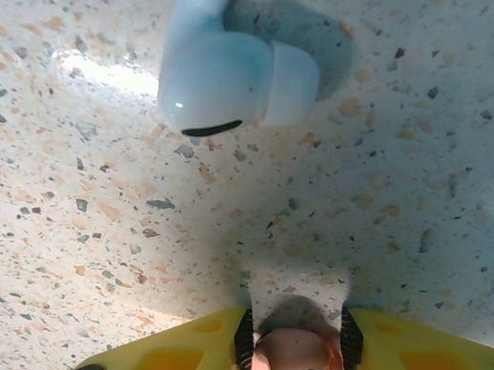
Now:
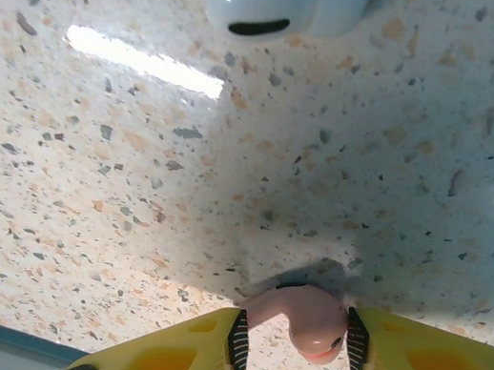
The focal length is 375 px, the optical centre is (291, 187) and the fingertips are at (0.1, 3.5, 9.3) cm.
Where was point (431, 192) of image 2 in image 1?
[402, 249]
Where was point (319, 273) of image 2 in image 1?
[301, 324]
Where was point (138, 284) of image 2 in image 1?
[126, 339]
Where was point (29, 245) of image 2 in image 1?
[15, 307]
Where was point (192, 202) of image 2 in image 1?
[171, 265]
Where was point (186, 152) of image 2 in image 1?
[161, 220]
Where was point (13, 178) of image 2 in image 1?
out of view
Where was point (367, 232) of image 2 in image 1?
[344, 286]
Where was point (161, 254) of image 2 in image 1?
[146, 311]
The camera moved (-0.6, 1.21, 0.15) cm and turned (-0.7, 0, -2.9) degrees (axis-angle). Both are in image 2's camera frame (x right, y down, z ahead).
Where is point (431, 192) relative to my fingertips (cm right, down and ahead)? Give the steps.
Match in image 1: (402, 249)
Lens distortion: small
Without the rotation = (402, 249) rotated by (0.7, 0, 2.9) degrees = (399, 250)
Parallax in y = 250 - 192 = 58 px
Pixels from centre = 250 - 187 = 63 px
Depth = (focal length * move down - pixels from centre * move ahead) / parallax = (375 * 1.21 - 63 * 0.15) / 58 = (453.75 - 9.45) / 58 = 444.3 / 58 = 7.7 cm
Right of the camera = (x - centre x) * depth / focal length = (431 - 291) * 7.7 / 375 = 2.9 cm
Down from the camera = (y - centre y) * depth / focal length = (192 - 187) * 7.7 / 375 = 0.1 cm
Offset = (right, down, depth) - fingertips = (2.9, 0.1, 7.7) - (0.1, 3.5, 9.3) = (2.8, -3.4, -1.6) cm
Between the fingers? no
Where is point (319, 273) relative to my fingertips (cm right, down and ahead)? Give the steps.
Match in image 1: (301, 324)
Lens distortion: small
Without the rotation = (301, 324) rotated by (0.7, 0, 2.9) degrees = (294, 319)
Parallax in y = 319 - 273 = 46 px
Pixels from centre = 319 - 187 = 132 px
Depth = (focal length * move down - pixels from centre * move ahead) / parallax = (375 * 1.21 - 132 * 0.15) / 46 = (453.75 - 19.8) / 46 = 433.95 / 46 = 9.4 cm
Right of the camera = (x - centre x) * depth / focal length = (319 - 291) * 9.4 / 375 = 0.7 cm
Down from the camera = (y - centre y) * depth / focal length = (273 - 187) * 9.4 / 375 = 2.2 cm
Offset = (right, down, depth) - fingertips = (0.7, 2.2, 9.4) - (0.1, 3.5, 9.3) = (0.6, -1.3, 0.1) cm
Between the fingers? maybe
